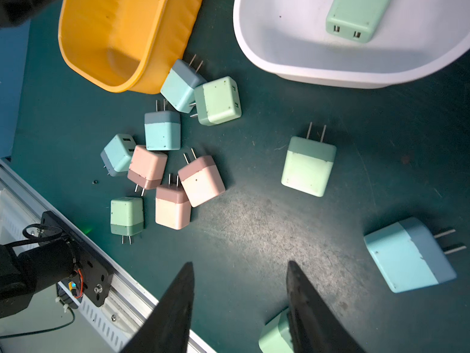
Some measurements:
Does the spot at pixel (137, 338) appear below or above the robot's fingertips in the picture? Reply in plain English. In the picture, the spot at pixel (137, 338) is below the robot's fingertips.
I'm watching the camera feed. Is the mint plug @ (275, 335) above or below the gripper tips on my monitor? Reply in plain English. The mint plug @ (275, 335) appears below the gripper tips in the image.
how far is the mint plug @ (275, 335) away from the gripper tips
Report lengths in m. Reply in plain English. I estimate 0.158 m.
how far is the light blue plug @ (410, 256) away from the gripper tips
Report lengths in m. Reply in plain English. I estimate 0.148 m.
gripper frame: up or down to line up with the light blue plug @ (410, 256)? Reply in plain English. Move the gripper down.
